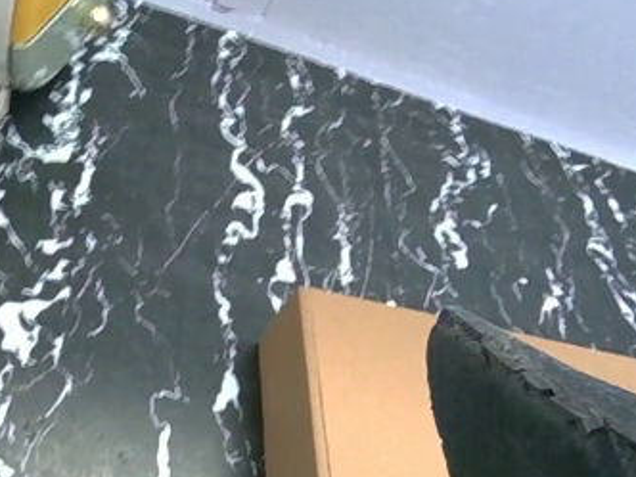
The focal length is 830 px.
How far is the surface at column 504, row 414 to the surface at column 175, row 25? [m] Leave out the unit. 0.617
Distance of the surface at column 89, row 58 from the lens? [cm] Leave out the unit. 61.1
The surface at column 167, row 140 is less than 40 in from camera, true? yes
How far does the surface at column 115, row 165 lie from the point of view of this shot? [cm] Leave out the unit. 55.3
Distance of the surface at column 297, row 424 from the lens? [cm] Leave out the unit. 43.2
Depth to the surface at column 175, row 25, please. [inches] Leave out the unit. 26.9
